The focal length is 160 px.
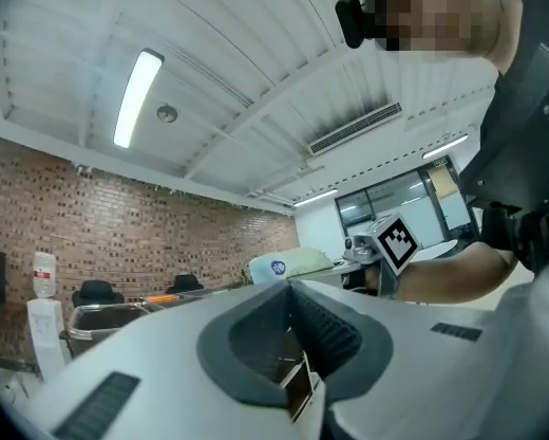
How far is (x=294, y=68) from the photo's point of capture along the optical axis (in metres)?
1.66

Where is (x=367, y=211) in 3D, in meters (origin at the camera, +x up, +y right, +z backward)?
(0.276, 3.570, -5.501)

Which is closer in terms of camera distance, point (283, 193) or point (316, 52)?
point (316, 52)

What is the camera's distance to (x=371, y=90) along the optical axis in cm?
198.8

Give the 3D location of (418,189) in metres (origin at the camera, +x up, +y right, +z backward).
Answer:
(0.956, 5.253, -4.420)

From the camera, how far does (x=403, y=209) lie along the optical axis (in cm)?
478.6

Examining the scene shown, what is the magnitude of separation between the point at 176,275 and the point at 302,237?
486.5 cm

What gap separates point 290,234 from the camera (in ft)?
21.09

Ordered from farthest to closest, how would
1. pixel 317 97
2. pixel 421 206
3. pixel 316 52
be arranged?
pixel 421 206 → pixel 317 97 → pixel 316 52

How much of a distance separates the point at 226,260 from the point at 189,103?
11.103 ft

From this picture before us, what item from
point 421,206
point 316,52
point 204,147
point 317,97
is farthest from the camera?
point 421,206

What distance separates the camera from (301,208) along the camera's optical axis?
22.025 feet

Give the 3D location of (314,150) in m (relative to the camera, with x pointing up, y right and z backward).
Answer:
(1.408, 0.797, -2.978)

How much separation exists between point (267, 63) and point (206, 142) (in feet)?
6.37

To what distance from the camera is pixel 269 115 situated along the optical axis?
2.52m

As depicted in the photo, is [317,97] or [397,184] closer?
[317,97]

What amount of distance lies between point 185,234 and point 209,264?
0.86 m

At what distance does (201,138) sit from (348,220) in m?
5.66

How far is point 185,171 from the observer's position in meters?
3.56

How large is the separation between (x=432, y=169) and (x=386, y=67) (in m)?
4.77

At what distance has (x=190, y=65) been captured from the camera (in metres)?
1.43

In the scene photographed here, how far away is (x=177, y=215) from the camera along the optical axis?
325.2 cm

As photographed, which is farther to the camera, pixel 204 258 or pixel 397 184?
pixel 397 184
